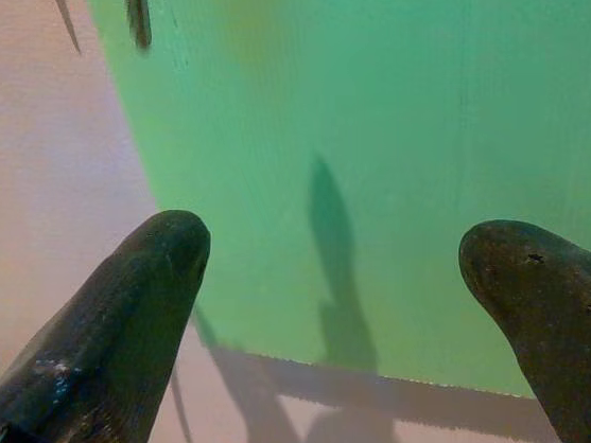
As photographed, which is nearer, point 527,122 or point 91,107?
point 527,122

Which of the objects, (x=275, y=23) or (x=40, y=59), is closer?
(x=275, y=23)

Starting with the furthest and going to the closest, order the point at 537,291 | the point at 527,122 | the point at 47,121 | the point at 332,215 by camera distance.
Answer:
1. the point at 47,121
2. the point at 332,215
3. the point at 527,122
4. the point at 537,291

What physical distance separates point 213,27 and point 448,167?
0.424ft

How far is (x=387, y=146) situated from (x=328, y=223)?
0.06m

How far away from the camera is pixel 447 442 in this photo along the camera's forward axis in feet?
1.08

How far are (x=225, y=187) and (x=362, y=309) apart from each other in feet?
0.36

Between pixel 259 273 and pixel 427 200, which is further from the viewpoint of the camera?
pixel 259 273

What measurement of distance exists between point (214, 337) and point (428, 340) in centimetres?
16.8

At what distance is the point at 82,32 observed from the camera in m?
0.25

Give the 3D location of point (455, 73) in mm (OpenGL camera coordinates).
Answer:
(66, 61, -174)

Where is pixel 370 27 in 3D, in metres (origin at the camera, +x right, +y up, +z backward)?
(0.032, 0.082, -0.177)

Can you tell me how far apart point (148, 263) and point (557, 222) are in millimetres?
184

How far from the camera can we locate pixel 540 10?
0.15 meters

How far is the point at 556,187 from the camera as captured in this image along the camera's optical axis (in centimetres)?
18.2

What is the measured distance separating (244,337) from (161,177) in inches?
5.33

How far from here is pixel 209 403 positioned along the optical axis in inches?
16.49

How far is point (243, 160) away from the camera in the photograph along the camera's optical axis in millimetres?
237

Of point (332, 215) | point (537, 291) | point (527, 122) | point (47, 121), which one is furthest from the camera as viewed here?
point (47, 121)

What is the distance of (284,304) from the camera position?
284mm

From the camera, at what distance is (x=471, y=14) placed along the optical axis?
16.0 centimetres

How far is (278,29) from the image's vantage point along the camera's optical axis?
0.19 metres

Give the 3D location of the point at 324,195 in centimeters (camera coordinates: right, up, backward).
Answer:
(1.5, 1.4, -22.9)
